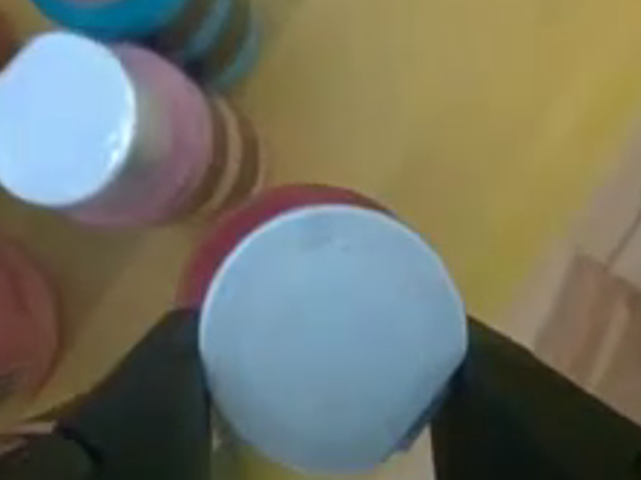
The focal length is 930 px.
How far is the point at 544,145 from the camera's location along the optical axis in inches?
9.08

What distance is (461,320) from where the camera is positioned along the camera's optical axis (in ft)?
0.313

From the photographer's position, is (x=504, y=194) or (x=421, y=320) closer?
(x=421, y=320)

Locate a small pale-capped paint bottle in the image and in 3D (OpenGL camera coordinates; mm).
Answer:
(323,334), at (0, -9, -94)

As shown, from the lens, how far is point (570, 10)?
0.754 feet

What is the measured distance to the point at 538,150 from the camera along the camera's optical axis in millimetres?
231

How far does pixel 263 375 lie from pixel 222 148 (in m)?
0.099

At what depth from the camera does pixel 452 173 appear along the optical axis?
0.233m

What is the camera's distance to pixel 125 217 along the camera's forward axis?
156 millimetres

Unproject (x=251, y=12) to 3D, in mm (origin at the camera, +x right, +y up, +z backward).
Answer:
(-18, 59, -236)

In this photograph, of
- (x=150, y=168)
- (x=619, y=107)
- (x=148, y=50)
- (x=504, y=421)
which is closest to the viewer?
(x=504, y=421)

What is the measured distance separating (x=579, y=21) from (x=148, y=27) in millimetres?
115

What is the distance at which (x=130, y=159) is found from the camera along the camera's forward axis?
0.141 meters

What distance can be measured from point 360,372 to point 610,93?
6.22 inches

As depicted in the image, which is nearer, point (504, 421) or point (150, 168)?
point (504, 421)

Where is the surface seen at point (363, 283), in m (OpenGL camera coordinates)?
(0.004, -0.004, -0.094)

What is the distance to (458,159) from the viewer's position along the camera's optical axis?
0.233 meters
